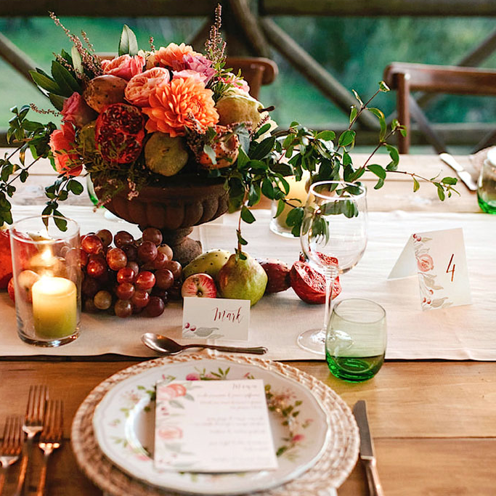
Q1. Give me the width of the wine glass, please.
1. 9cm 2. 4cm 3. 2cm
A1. 1

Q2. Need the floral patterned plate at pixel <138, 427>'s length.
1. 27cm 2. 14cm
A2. 1

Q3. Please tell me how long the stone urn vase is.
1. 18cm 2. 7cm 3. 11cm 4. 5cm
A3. 1

